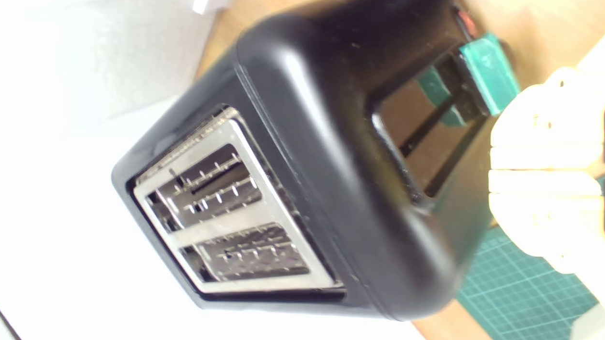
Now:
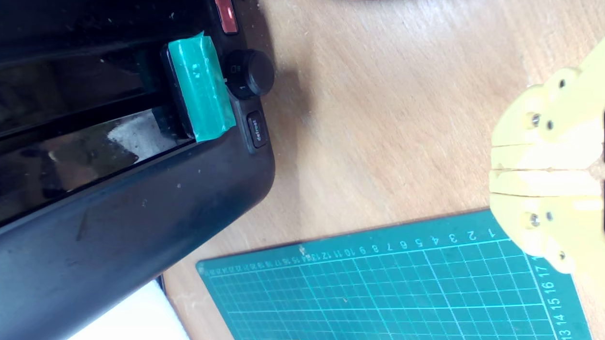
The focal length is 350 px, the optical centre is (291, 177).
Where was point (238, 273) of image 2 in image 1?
[478, 251]
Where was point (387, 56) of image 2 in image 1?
out of view
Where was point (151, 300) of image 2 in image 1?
hidden
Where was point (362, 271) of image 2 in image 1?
out of view
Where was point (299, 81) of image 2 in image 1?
[524, 57]
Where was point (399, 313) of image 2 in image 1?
out of view
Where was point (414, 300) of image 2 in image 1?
out of view
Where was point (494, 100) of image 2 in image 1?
out of view
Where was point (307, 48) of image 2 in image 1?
[528, 29]
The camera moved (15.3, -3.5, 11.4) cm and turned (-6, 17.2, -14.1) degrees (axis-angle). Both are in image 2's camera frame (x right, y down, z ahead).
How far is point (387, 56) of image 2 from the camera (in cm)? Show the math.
Match in image 1: out of view, so can't triangulate
Depth by eye ≈ 26.8 cm
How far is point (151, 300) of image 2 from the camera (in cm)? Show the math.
Match in image 1: hidden, so can't triangulate
Depth by eye ≈ 63.0 cm
